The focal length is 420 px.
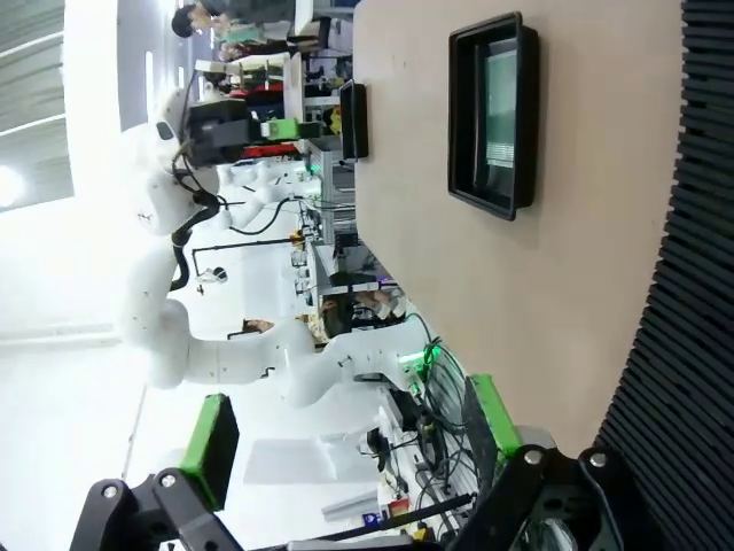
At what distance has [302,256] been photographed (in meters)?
2.88

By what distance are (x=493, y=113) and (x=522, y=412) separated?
323mm

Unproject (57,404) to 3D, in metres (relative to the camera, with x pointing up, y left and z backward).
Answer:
(-1.152, 2.979, -3.095)

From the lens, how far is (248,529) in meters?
2.27

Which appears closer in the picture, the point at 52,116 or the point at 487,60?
the point at 487,60

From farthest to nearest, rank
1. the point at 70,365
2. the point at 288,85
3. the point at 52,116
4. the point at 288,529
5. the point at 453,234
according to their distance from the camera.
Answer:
the point at 70,365, the point at 52,116, the point at 288,85, the point at 288,529, the point at 453,234

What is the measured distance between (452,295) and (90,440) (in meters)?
3.63

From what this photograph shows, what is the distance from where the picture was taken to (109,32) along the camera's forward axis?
2794 mm

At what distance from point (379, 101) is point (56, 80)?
154.04 inches

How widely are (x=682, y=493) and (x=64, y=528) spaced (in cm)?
347.1

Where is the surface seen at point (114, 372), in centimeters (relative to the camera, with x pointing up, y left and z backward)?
(-89.3, 258.1, -362.9)

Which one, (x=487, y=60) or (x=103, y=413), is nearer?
(x=487, y=60)

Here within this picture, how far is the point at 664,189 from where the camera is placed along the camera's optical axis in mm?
219

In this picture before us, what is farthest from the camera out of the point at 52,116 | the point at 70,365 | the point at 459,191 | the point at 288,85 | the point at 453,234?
the point at 70,365

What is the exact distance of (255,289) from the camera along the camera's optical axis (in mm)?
2760

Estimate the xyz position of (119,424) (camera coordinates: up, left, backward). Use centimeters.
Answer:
(-122.8, 218.4, -307.3)

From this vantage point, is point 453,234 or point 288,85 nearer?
point 453,234

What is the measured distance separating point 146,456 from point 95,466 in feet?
1.53

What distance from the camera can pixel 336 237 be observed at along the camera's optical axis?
270.2cm

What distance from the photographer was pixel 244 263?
2837 millimetres

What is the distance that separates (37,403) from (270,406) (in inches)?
95.78

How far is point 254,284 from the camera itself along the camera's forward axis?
2.77m

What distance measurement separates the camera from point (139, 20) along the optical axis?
3.33m
